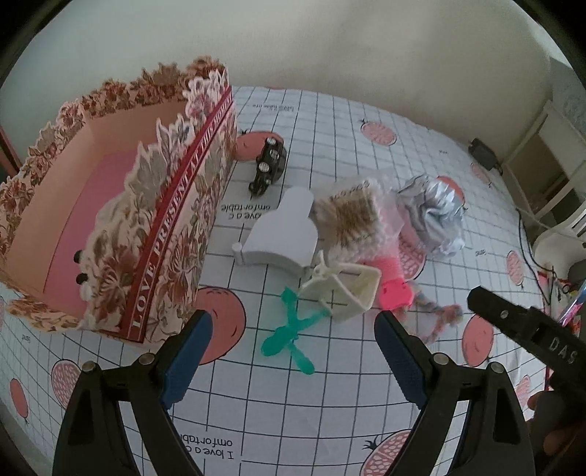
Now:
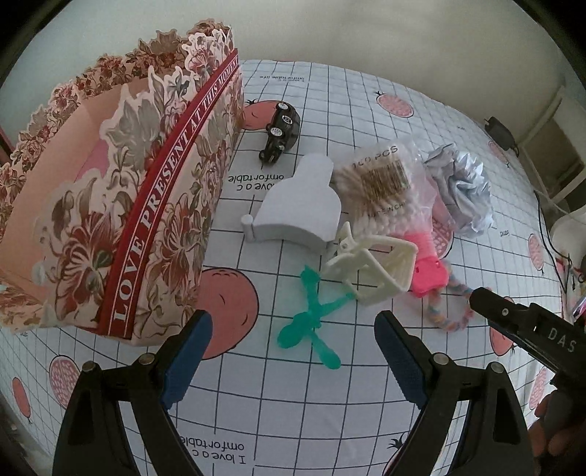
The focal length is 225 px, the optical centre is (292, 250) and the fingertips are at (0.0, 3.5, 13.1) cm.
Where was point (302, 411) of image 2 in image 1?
[283, 412]
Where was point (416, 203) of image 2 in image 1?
[383, 233]
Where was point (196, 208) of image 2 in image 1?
[194, 236]
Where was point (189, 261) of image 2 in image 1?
[188, 281]
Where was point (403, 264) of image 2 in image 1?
[368, 287]
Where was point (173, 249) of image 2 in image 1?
[176, 271]
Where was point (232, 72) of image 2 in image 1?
[226, 110]
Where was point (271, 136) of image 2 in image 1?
[259, 171]
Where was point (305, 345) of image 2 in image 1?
[285, 354]
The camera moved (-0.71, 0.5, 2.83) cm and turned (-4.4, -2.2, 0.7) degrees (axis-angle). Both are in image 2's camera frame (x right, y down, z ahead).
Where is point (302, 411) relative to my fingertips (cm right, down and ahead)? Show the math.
Match in image 1: (283, 412)
Lens distortion: too large to triangulate
Depth ≈ 12.9 cm
Right of the camera ≈ 0.7 cm
Down from the camera ≈ 11.3 cm
From the fingertips = (right, down, depth) - fingertips = (0.7, 11.3, 12.9) - (0.0, 3.5, 13.1) = (0.7, 7.8, -0.2) cm
Between the fingers? no
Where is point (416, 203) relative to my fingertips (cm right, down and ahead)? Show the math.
Match in image 1: (383, 233)
Lens distortion: too large to triangulate
Depth ≈ 14.0 cm
Right of the camera ≈ 8.8 cm
Down from the camera ≈ -3.4 cm
From the fingertips = (right, down, depth) - fingertips = (8.8, -3.4, 14.0) - (0.0, 3.5, 13.1) = (8.8, -6.9, 0.9) cm
Between the fingers? no
